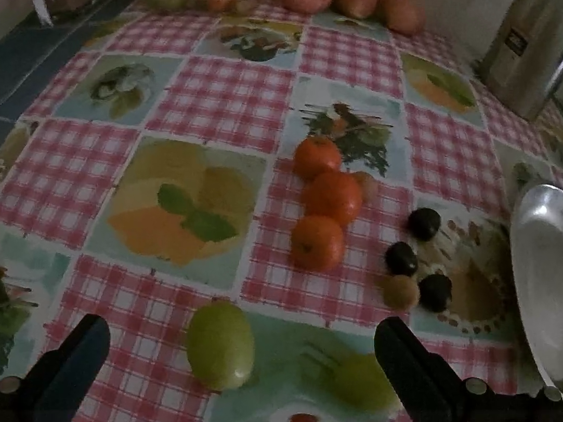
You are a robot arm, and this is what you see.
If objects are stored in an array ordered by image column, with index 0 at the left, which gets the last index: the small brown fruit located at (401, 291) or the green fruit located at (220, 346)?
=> the small brown fruit
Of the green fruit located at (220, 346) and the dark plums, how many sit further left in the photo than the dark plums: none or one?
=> one
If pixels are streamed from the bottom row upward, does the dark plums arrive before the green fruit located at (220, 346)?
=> no
